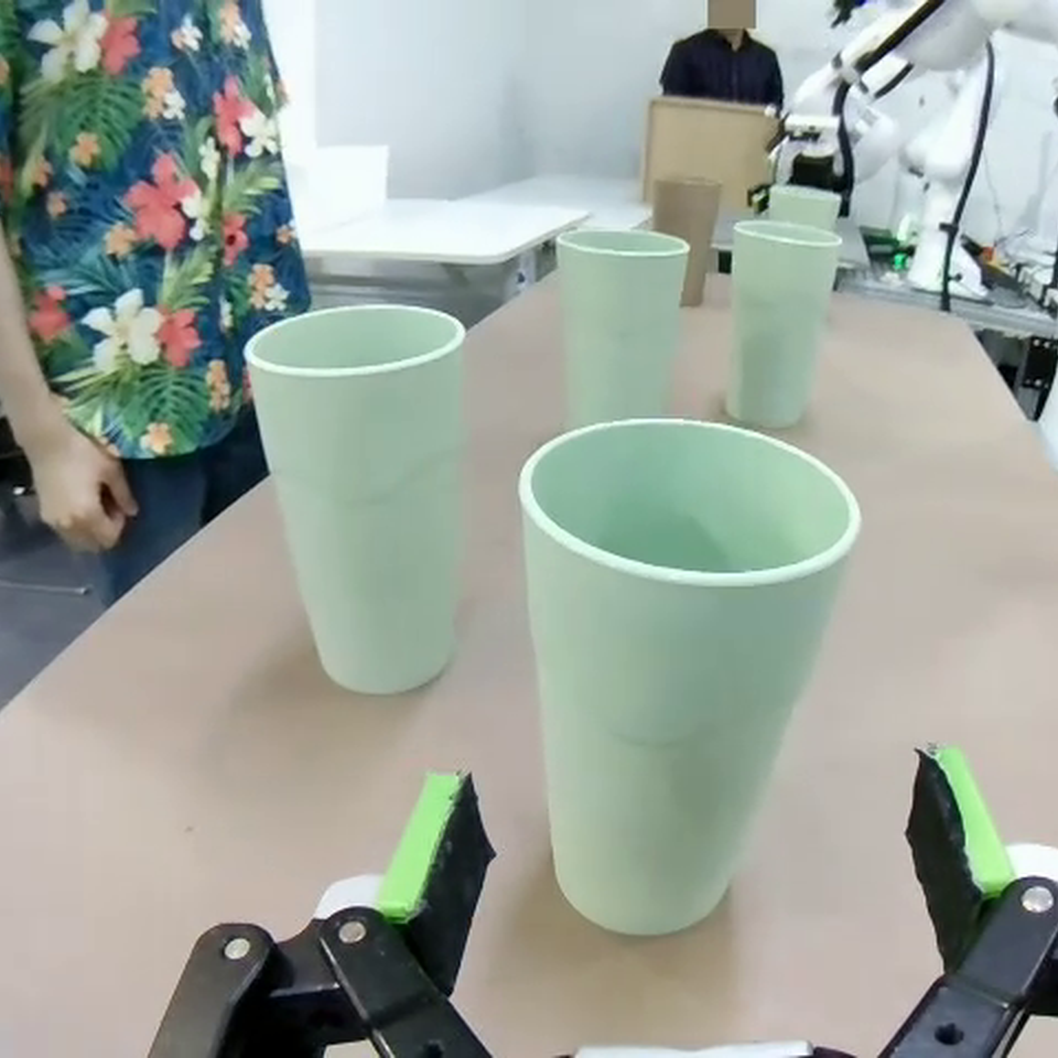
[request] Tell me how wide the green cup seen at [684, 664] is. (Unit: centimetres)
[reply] 7.3 cm
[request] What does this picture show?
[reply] An open robot gripper faces several pale green cups standing on a long brown table, with a person in a floral shirt to the left and another person and a white robot arm in the background.
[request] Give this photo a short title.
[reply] Gripper facing green cups
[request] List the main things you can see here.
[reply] Pale green cups, a brown cup, a long brown table, a black and green gripper, two people, white tables and a white robot arm.
